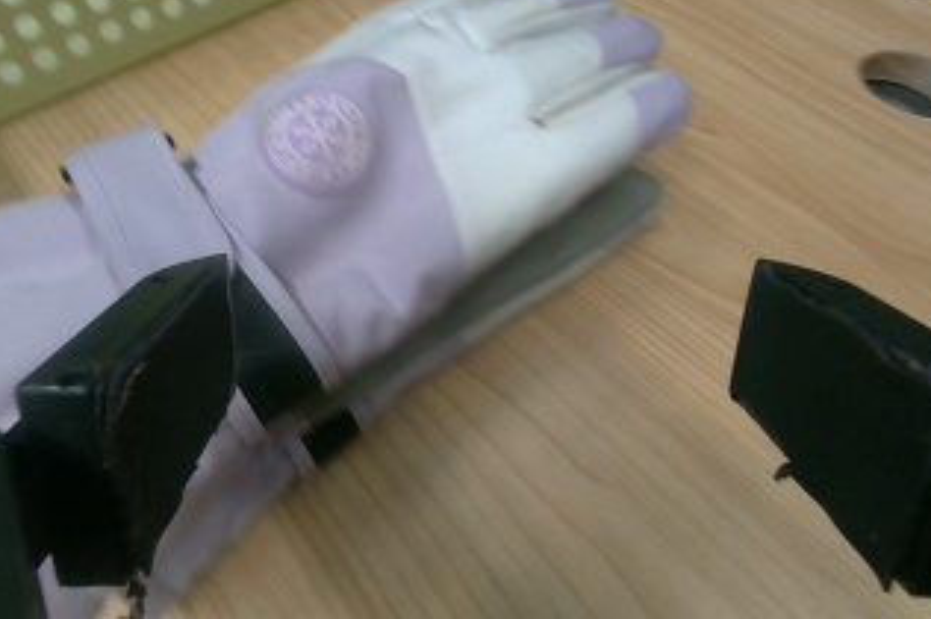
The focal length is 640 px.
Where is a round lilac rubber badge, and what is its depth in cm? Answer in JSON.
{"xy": [313, 145], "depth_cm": 16.4}
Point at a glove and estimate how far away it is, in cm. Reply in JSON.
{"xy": [431, 140], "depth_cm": 17.8}
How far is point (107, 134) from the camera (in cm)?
27.6
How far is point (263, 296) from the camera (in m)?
0.152
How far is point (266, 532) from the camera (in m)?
0.182
